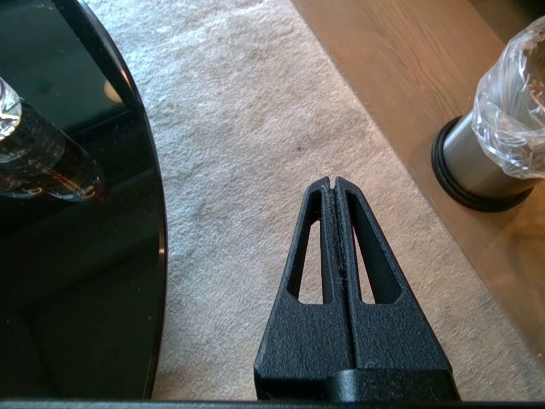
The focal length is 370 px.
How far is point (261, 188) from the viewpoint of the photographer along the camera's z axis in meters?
0.79

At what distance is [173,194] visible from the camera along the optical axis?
784mm

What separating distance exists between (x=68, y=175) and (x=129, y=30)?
29.18 inches

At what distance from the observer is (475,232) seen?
0.74m

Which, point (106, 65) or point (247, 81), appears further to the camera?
point (247, 81)

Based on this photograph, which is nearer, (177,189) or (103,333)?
(103,333)

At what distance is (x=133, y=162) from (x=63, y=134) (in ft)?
0.22

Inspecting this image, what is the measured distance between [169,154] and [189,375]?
1.453 ft

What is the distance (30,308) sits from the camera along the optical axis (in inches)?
11.61

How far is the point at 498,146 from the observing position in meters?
0.50

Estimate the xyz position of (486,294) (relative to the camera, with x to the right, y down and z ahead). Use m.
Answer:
(0.422, 0.178, 0.699)

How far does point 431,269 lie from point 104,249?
0.62 meters

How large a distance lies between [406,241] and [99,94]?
1.985 feet

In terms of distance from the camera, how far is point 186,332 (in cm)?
69.6

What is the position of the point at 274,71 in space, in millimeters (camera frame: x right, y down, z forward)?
(6, -311, 880)

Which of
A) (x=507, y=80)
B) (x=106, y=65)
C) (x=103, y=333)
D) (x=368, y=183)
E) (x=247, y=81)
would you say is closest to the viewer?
(x=103, y=333)

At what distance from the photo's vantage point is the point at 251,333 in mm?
692

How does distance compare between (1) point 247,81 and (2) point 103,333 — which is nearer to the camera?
(2) point 103,333

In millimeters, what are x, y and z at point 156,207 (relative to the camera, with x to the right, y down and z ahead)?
(-95, 3, 313)

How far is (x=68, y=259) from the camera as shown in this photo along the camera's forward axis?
0.30 meters

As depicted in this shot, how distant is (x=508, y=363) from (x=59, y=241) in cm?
75.4

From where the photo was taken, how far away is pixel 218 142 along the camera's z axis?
0.82 metres

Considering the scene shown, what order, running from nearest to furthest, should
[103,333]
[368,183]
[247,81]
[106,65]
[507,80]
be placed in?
[103,333]
[106,65]
[507,80]
[368,183]
[247,81]
